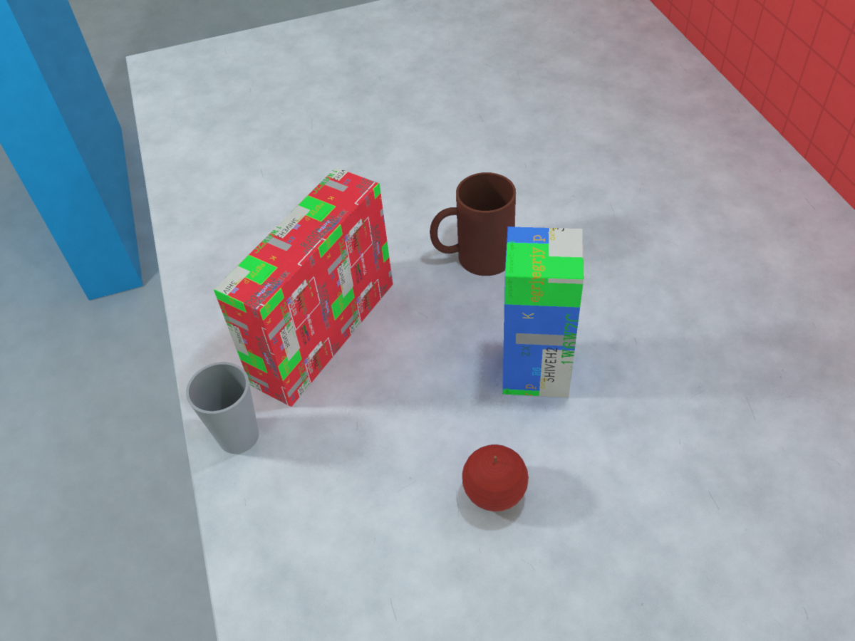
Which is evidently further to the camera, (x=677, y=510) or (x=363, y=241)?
(x=363, y=241)

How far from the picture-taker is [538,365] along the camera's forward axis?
90.8 centimetres

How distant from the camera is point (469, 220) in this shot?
101.0 centimetres

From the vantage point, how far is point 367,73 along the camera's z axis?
1381mm

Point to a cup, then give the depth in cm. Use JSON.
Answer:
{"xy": [220, 394], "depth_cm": 91.8}

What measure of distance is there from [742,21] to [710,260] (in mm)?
414

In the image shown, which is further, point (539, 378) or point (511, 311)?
point (539, 378)

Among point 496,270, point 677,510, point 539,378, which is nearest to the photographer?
point 677,510

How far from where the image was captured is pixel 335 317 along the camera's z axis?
97.3cm

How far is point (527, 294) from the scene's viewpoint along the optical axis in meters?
0.820

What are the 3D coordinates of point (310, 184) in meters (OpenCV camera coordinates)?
(-0.170, -0.197, 1.211)

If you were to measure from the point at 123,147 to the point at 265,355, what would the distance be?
5.989ft

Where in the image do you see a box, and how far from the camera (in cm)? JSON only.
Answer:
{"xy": [308, 285], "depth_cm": 89.4}

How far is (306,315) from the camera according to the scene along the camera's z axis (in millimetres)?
912

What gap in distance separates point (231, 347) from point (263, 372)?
0.107m

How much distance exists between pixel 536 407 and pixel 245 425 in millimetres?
323

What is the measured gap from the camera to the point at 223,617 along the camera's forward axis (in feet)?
2.657

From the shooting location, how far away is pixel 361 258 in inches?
38.38

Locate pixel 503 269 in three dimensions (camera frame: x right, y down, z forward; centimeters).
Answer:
(9.8, -6.6, 107.6)
